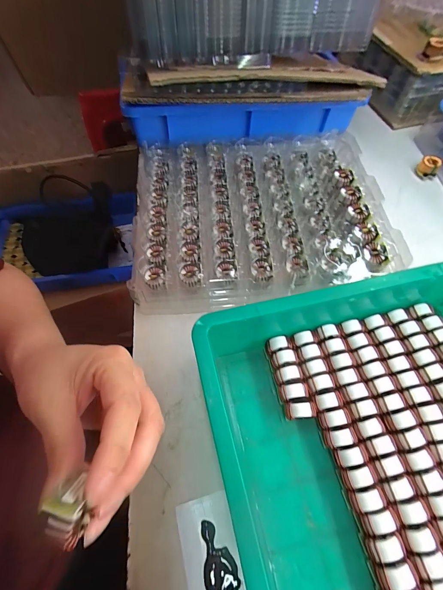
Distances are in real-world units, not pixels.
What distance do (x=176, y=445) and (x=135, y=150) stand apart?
0.64 m

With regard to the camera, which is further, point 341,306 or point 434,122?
point 434,122

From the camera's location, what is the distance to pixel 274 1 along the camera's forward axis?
35.5 cm

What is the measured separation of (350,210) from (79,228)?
57.8 centimetres

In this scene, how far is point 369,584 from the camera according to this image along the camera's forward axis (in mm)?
212

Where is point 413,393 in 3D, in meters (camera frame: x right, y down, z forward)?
(0.173, 0.089, 0.255)

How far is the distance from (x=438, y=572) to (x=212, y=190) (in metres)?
0.42

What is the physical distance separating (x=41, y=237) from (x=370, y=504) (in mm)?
807

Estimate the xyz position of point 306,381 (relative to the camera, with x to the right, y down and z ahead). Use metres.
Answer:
(0.080, 0.082, 0.266)

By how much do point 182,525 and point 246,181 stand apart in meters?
0.39

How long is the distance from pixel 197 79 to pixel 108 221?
357 mm

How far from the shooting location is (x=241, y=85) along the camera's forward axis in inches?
15.29

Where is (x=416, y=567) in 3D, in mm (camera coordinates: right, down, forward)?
(138, 194, 201)

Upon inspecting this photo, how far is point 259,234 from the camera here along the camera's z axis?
34.7cm

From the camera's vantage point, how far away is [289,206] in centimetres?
36.9

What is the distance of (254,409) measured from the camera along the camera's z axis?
0.912 feet

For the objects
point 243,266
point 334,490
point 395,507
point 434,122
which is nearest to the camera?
point 395,507

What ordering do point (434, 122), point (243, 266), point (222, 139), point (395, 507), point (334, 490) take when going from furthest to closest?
point (434, 122) > point (222, 139) > point (243, 266) > point (334, 490) > point (395, 507)

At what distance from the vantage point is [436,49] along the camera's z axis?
0.44 meters

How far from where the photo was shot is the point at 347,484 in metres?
0.23

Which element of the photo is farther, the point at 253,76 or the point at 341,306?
the point at 253,76

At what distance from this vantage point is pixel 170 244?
34.2 centimetres
